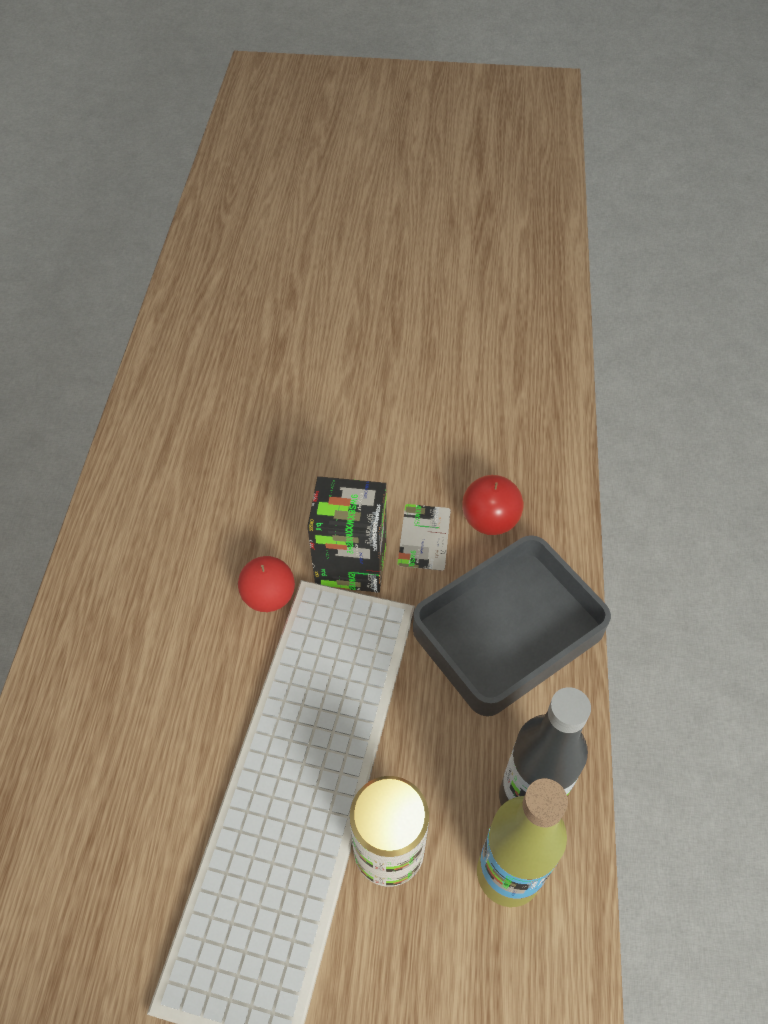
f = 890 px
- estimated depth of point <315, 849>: 819 millimetres
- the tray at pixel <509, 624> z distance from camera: 964 millimetres
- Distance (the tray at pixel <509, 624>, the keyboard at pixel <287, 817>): 308 millimetres
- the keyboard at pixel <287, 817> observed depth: 838 millimetres
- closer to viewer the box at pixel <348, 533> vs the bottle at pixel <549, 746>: the bottle
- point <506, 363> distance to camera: 1184 millimetres
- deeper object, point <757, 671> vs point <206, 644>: point <757, 671>
